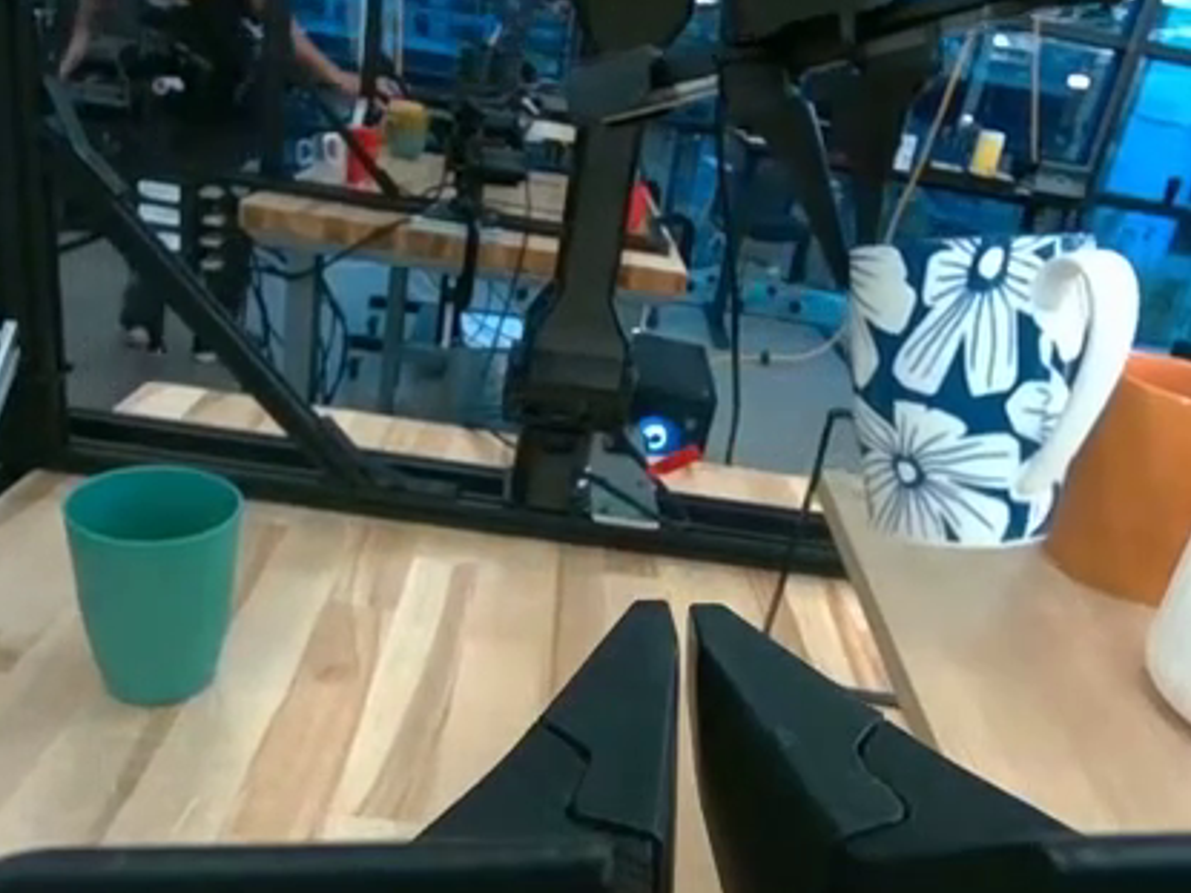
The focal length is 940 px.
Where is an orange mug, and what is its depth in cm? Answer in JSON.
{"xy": [1186, 414], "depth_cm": 37.9}
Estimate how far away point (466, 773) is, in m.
0.46
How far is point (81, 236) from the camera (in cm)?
61.8
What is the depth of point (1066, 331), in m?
0.29
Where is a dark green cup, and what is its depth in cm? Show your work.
Location: (153, 515)
Endpoints: (152, 466), (152, 704)
Apparent span = 704 − 466 = 238 px
Physical span ≈ 11.8 cm
Depth = focal length × physical span ÷ apparent span = 940 × 11.8 ÷ 238 = 46.6 cm
